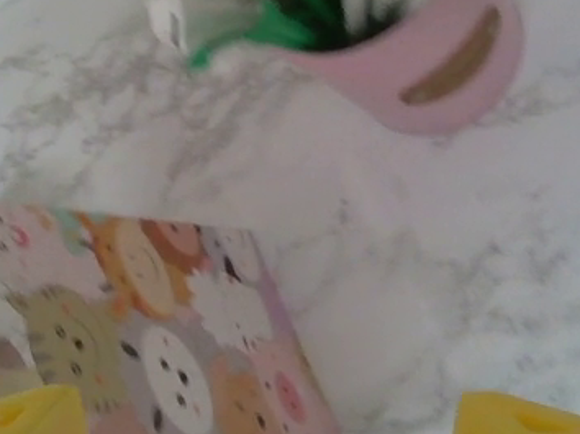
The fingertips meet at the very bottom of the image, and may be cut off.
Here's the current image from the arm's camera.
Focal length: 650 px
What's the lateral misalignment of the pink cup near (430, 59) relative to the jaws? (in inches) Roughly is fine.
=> Right 3in.
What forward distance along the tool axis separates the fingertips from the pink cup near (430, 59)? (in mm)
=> Approximately 196mm.
